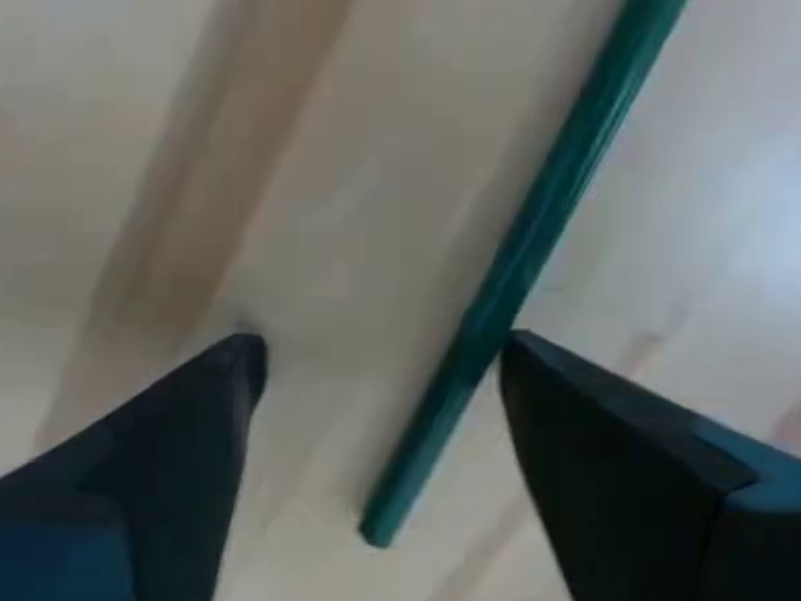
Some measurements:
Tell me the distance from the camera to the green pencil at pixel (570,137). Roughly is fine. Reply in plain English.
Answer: 0.09 m from the camera.
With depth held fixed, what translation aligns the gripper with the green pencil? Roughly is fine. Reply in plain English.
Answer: About 0.03 m to the right and 0.04 m up.
